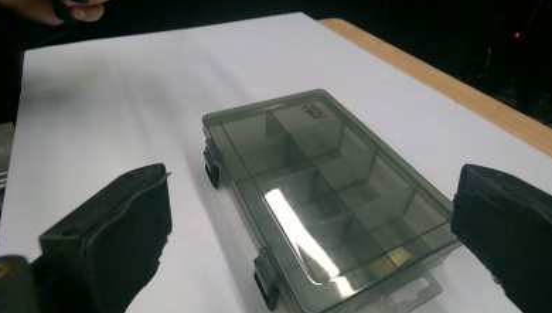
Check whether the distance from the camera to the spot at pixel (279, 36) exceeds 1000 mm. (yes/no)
no
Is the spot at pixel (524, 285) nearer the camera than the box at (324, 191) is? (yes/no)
yes
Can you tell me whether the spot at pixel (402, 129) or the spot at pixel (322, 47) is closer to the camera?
the spot at pixel (402, 129)
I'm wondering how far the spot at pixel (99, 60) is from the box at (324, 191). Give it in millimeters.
409 mm
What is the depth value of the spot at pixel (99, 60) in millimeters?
456 mm
